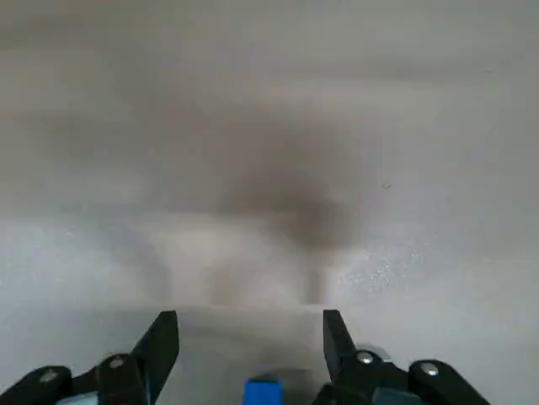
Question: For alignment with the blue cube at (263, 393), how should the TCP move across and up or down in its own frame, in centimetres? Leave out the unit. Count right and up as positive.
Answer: 0.5, -4.3

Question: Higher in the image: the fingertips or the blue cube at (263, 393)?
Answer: the fingertips

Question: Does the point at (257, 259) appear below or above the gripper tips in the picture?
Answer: above

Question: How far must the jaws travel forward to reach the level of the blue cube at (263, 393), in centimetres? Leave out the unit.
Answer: 0.5

